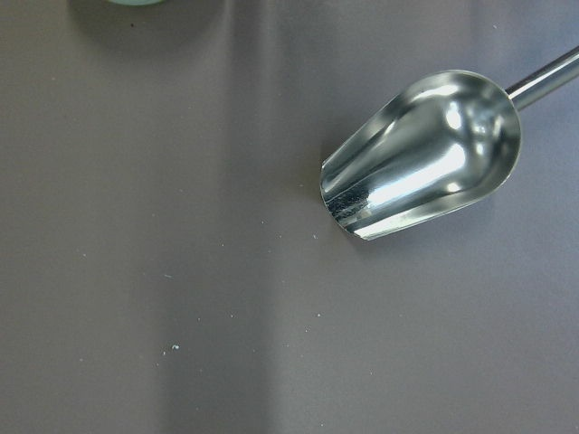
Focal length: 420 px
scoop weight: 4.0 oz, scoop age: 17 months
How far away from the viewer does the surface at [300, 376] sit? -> 335 millimetres
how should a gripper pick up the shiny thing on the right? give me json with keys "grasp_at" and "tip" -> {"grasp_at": "the thin handle", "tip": "grip it firmly so the round handle doesn't twist, and keep the open side facing up if it's carrying anything"}
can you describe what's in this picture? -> a shiny metal scoop lies on a plain grey surface, with its handle running off the right edge. part of a pale green rounded object pokes in at the top left. the rest of the surface is mostly bare, with a few tiny specks and some soft shadows.
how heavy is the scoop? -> 4.0 oz
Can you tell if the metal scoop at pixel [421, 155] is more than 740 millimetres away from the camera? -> no
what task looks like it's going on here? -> not clear, maybe getting ready to scoop something
